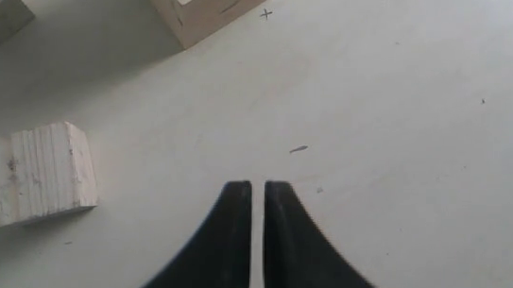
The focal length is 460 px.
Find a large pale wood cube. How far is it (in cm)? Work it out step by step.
Pixel: (38, 170)
Opposite edges: (26, 131), (46, 217)
Apparent size = √((46 - 26)² + (217 - 131)²) = 88 px
Real size ≈ 5.0 cm
Distance = focal length × real size / apparent size = 460 × 5.0 / 88 = 26.1 cm
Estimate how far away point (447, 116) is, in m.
0.355
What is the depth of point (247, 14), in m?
0.353
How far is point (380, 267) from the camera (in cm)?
32.3
